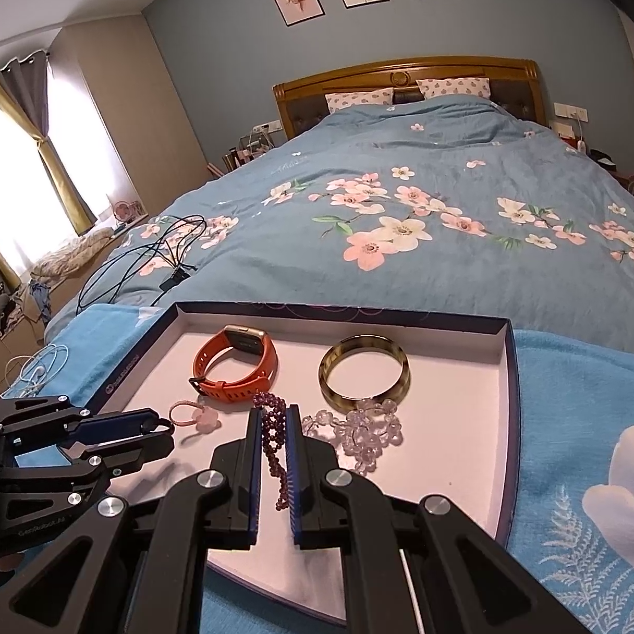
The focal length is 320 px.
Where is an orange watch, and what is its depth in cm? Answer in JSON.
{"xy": [253, 341], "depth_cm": 24.9}
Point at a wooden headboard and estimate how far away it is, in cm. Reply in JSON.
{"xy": [296, 113], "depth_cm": 183.1}
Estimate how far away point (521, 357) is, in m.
0.17
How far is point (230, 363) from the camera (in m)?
0.27
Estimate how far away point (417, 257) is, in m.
0.40
